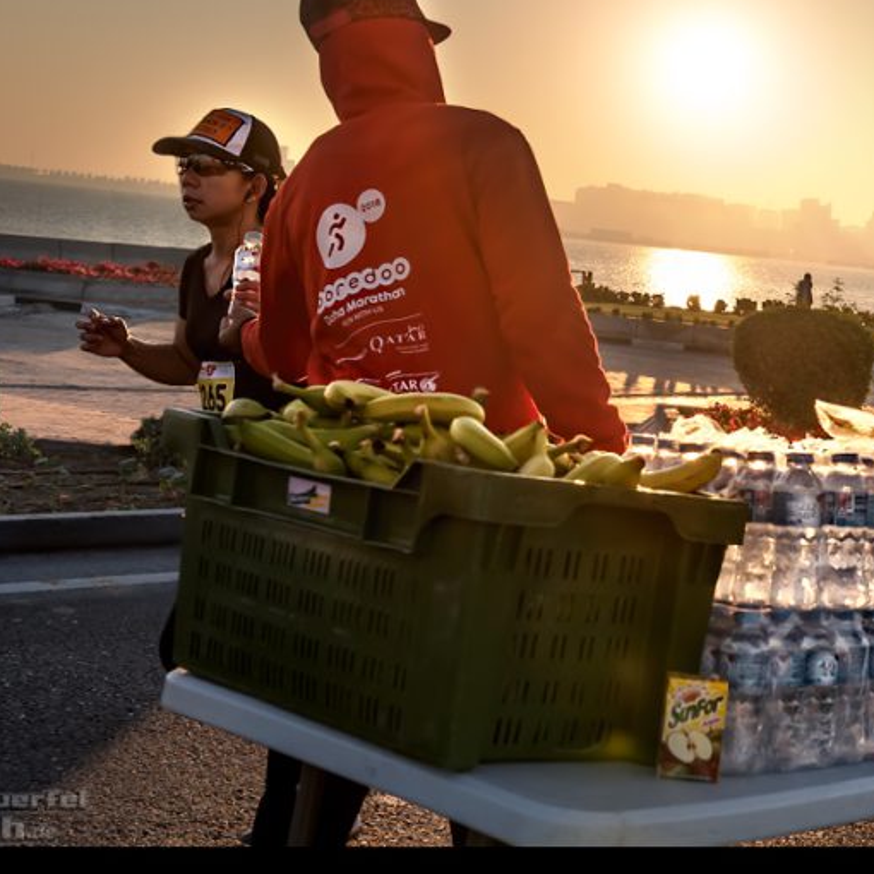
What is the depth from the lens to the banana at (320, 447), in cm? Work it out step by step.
Opposite edges: (297, 414), (344, 475)
True span across the view: about 14.2 cm
Span in pixels = sqrt((344 - 297)^2 + (475 - 414)^2) = 77 px
Focal length: about 1600 px
Depth = focal length * true span / span in pixels = 1600 * 14.2 / 77 = 295.1 cm
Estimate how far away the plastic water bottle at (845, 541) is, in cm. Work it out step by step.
Opposite edges: (842, 452), (842, 611)
True span across the view: about 32.2 cm
Span in pixels = 611 - 452 = 159 px
Depth = focal length * true span / span in pixels = 1600 * 32.2 / 159 = 324.0 cm
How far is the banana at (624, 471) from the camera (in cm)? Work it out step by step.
Opposite edges: (604, 472), (642, 472)
True span across the view: about 6.8 cm
Span in pixels = 642 - 604 = 38 px
Depth = focal length * true span / span in pixels = 1600 * 6.8 / 38 = 286.3 cm
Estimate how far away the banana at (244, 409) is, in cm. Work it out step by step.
Opposite edges: (222, 413), (271, 410)
True span across the view: about 9.8 cm
Span in pixels = sqrt((271 - 222)^2 + (413 - 410)^2) = 49 px
Depth = focal length * true span / span in pixels = 1600 * 9.8 / 49 = 320.0 cm
